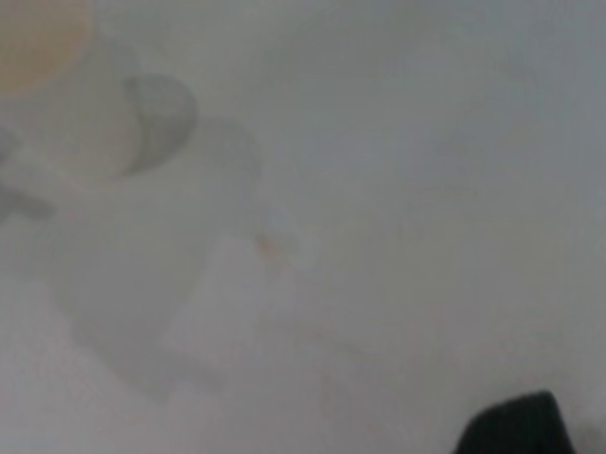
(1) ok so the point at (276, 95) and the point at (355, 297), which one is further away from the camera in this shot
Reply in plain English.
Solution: Comparing the point at (276, 95) with the point at (355, 297), the object at greater depth is the point at (276, 95).
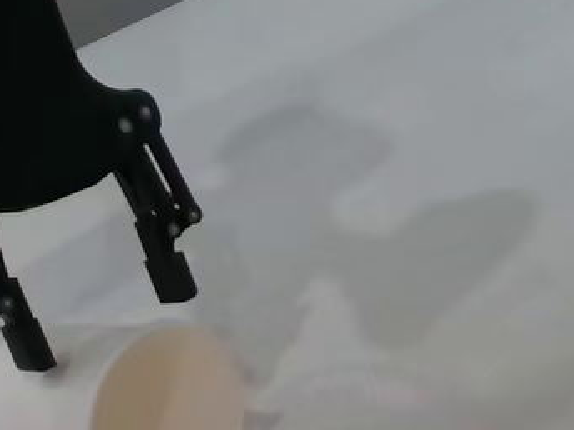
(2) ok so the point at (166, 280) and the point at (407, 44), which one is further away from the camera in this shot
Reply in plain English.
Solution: Comparing the point at (166, 280) with the point at (407, 44), the object at greater depth is the point at (407, 44).
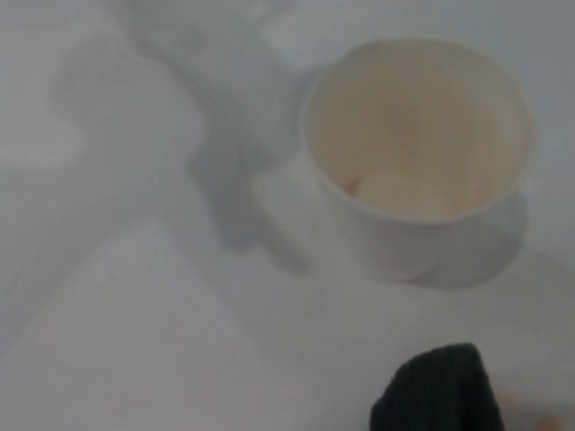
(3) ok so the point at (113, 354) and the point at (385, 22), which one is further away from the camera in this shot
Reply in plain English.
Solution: Comparing the point at (113, 354) with the point at (385, 22), the object at greater depth is the point at (385, 22).
